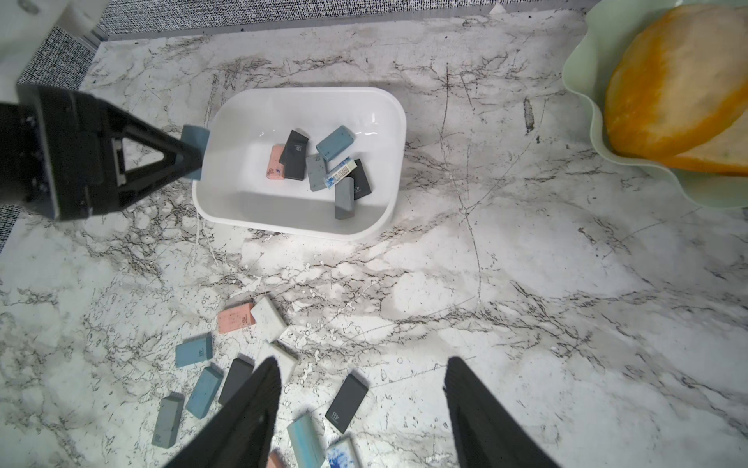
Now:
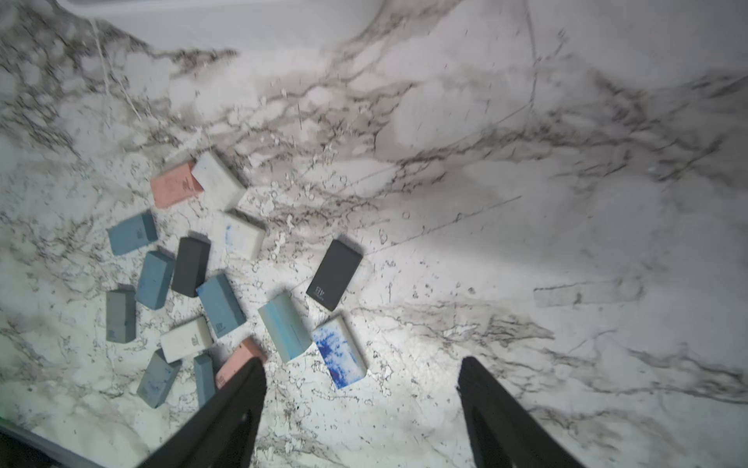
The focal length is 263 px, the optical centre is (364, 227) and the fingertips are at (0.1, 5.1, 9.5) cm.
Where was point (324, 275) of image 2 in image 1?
[339, 403]
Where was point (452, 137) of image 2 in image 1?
[430, 309]
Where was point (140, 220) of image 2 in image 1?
[203, 342]
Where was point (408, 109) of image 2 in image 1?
[403, 286]
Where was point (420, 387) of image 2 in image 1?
out of view
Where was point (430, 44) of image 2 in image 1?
[417, 248]
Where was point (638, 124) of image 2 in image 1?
[542, 318]
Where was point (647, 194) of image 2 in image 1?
[553, 365]
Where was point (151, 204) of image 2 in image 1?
[212, 328]
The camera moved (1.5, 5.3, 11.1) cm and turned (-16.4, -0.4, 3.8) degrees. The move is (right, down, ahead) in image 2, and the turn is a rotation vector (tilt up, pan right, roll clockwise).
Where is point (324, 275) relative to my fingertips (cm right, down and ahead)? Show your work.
Match in image 1: (339, 403)
Lens distortion: small, but non-square pixels can throw off triangulation
Estimated depth ≈ 19.8 cm
Right of the camera ≈ -3.0 cm
Down from the camera ≈ 3.4 cm
Offset = (right, down, depth) - fingertips = (-3.0, 3.4, 19.8) - (0.1, 5.1, 9.5) = (-3.1, -1.7, 10.3) cm
If I closed now, would that point be between the fingertips? no
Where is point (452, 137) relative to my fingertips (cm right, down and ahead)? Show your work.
Match in image 1: (430, 309)
Lens distortion: small, but non-square pixels can throw off triangulation
Estimated depth ≈ 18.4 cm
Right of the camera ≈ 6.2 cm
Down from the camera ≈ -5.8 cm
Offset = (right, down, depth) - fingertips = (6.2, -5.8, 18.4) - (0.1, 5.1, 9.5) = (6.1, -10.9, 8.9) cm
If I closed now, would that point be between the fingertips? no
